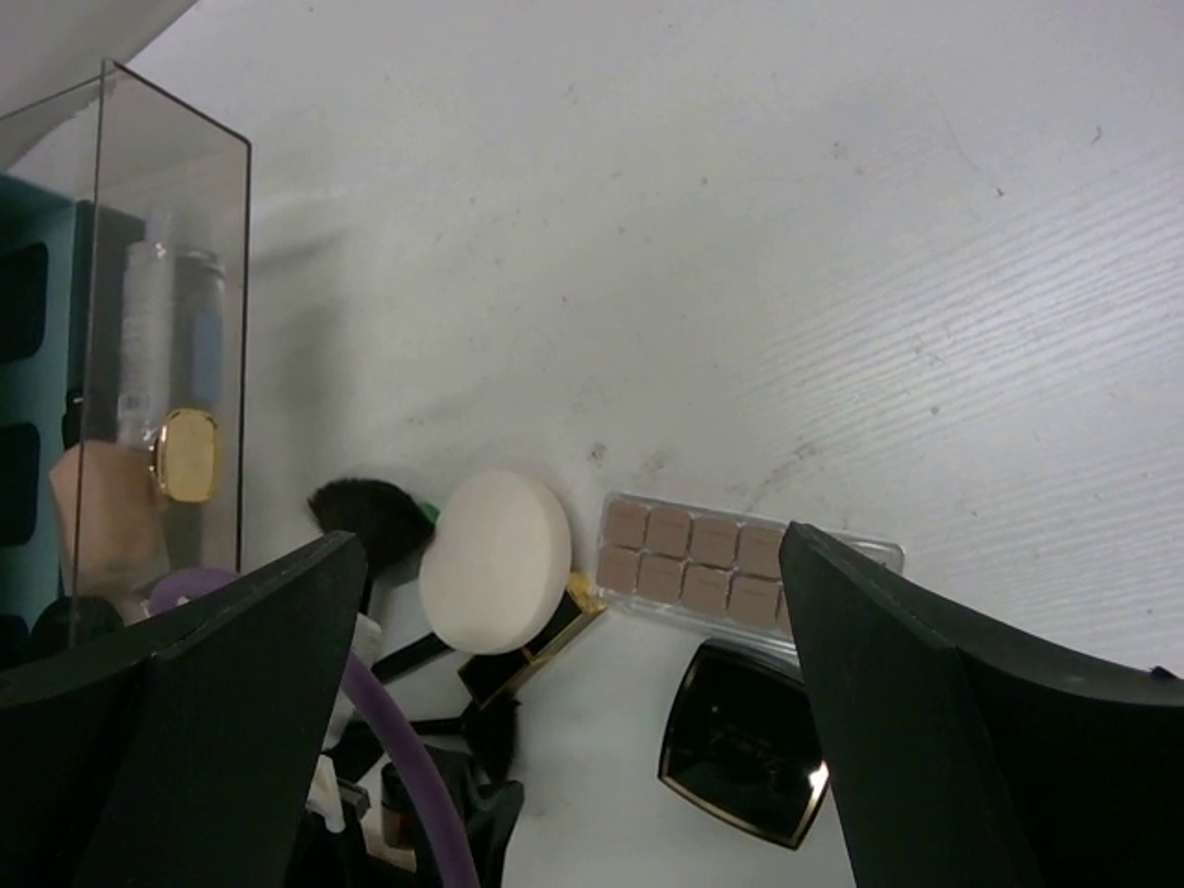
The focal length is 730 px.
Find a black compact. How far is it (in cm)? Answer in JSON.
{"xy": [742, 750], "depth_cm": 28.9}
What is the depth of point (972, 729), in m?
0.07
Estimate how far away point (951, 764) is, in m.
0.08
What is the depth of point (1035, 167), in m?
0.28
